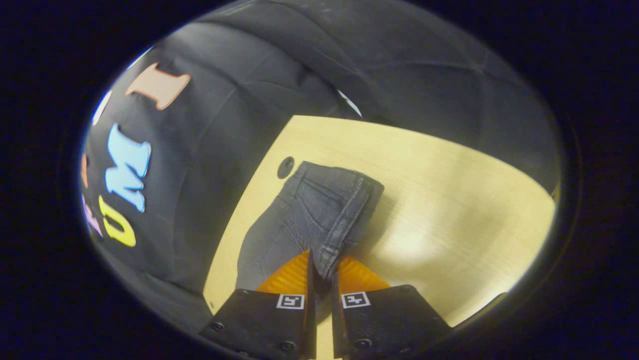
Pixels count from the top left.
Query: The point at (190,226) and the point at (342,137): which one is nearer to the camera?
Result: The point at (342,137).
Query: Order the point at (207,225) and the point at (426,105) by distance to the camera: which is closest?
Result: The point at (426,105).
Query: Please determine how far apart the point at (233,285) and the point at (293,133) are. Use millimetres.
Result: 508 millimeters.
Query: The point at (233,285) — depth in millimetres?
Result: 305 millimeters.
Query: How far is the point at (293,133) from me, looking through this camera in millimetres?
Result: 406 millimeters.
